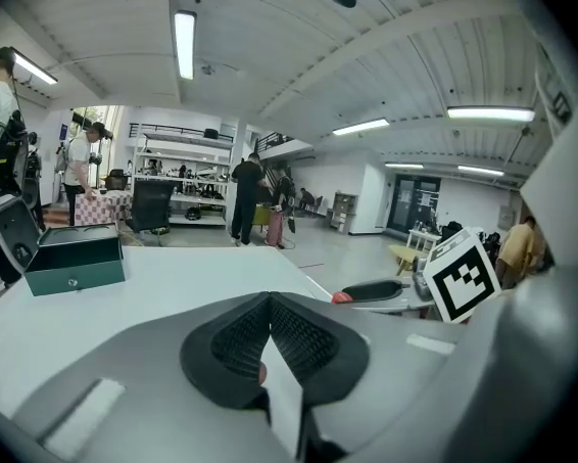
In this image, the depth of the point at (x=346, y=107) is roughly 2.49 m.
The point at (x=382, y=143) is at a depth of 3.77 m.
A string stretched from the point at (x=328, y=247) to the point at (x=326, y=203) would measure 2.75 m.
